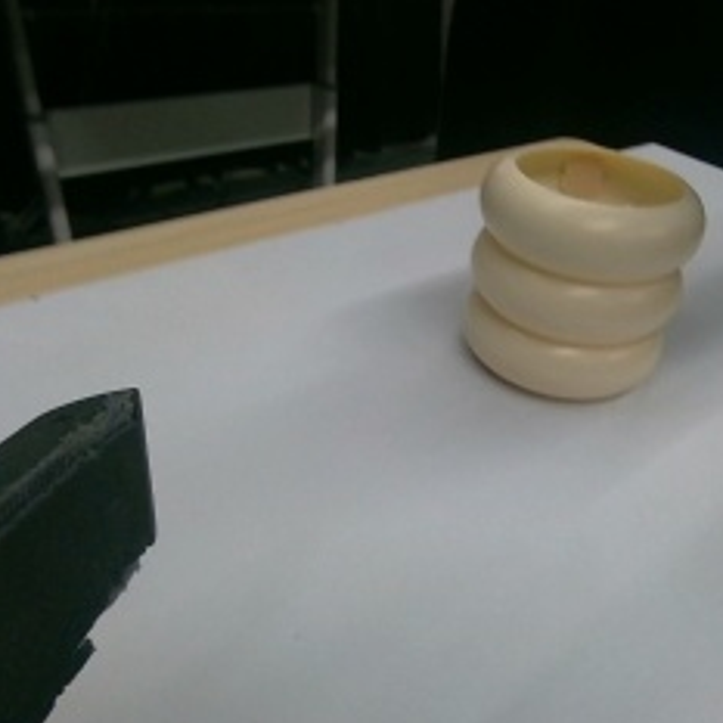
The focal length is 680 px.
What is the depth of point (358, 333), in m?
0.36
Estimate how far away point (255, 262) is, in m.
0.41
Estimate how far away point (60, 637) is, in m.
0.07
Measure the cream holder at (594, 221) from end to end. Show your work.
Physical span ~ 12.7 cm
Edges: (532, 388), (611, 152)
Apparent span = sqrt((611 - 532)**2 + (388 - 152)**2) = 249 px
